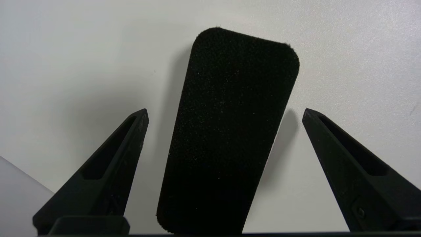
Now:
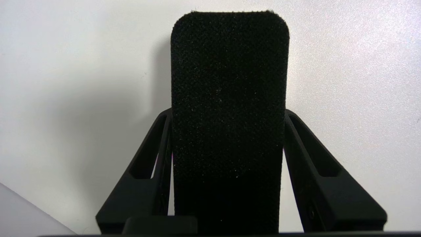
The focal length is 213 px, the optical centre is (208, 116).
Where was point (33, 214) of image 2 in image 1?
hidden
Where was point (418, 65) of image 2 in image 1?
[410, 61]
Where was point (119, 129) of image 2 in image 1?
hidden
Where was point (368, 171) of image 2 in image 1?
hidden
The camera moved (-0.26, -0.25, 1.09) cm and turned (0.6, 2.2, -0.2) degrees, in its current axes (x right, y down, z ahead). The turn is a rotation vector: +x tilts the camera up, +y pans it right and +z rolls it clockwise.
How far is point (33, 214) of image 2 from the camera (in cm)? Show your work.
In image 1: hidden, so can't triangulate
Depth by eye ~ 16.1 cm
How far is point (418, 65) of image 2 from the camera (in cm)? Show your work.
In image 1: (410, 61)
Lens distortion: small
Without the rotation = (410, 61) rotated by (-0.6, -2.2, 0.2) degrees = (395, 66)
Parallax in x = 395 - 418 = -23 px
Pixels from centre = 395 - 208 = 187 px
Depth = (focal length * move right - pixels from centre * move ahead) / parallax = (213 * (-0.26) - 187 * 1.09) / (-23) = (-55.38 - 203.83) / (-23) = -259.21 / (-23) = 11.3 cm
